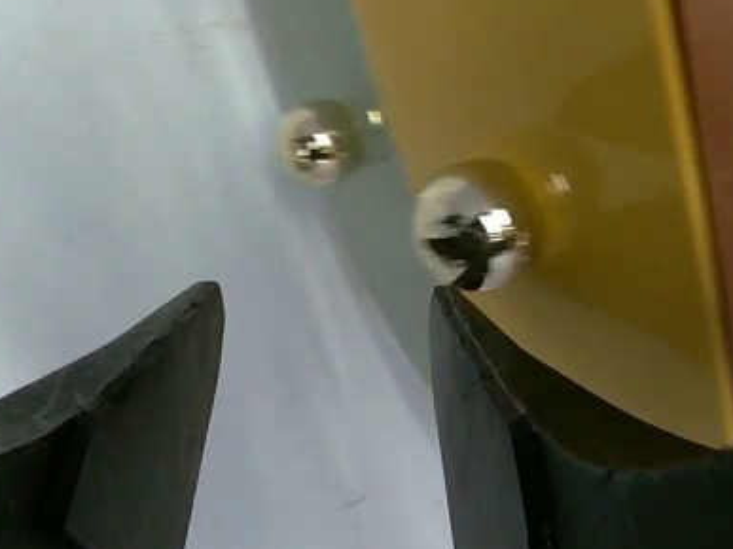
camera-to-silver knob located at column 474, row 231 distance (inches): 5
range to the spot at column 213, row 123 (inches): 9
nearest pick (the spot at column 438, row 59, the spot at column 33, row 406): spot at column 33, row 406
